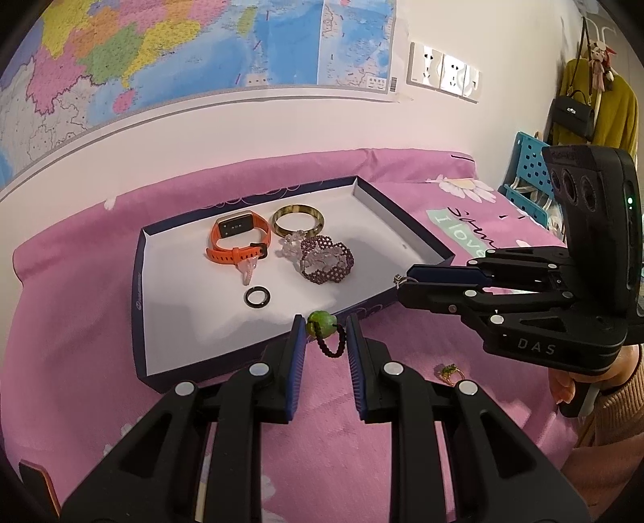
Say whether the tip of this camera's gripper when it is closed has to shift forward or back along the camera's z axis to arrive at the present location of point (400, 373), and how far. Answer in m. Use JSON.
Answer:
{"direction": "back", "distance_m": 0.057}

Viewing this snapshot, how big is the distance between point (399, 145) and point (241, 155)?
0.991 feet

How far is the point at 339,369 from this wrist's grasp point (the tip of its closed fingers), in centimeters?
6.3

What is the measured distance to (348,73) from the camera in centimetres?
30.5

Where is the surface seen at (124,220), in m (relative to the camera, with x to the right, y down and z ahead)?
(-0.286, -0.055, 0.266)

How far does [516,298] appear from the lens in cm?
10.0

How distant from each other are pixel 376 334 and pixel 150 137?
1.190 feet

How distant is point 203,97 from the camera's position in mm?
246

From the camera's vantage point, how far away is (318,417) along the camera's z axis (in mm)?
143

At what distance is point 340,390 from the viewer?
0.159 metres

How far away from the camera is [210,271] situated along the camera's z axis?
0.745ft

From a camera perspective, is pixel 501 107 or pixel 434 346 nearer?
pixel 434 346

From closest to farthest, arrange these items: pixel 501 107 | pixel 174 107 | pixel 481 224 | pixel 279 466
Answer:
pixel 279 466
pixel 174 107
pixel 481 224
pixel 501 107

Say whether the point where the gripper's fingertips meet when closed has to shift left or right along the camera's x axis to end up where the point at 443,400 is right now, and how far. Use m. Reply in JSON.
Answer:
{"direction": "right", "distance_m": 0.040}

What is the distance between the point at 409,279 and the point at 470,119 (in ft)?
1.822

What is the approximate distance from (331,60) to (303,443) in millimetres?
444

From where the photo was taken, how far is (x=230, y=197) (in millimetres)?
335

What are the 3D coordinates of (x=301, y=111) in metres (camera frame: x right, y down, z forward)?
(-0.035, -0.221, 0.322)

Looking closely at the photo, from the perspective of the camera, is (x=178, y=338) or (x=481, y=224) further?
(x=481, y=224)

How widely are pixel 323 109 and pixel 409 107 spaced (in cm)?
18.3

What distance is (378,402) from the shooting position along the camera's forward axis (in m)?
0.066

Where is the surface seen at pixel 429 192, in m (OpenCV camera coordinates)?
(0.182, -0.116, 0.390)

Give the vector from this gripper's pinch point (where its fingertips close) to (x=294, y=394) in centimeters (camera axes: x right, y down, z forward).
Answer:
(-1.0, 1.1, -5.6)

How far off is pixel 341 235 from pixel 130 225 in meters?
0.300

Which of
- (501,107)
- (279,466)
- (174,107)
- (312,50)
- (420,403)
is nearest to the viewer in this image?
(420,403)

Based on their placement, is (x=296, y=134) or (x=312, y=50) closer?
(x=312, y=50)

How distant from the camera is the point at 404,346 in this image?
0.188 metres
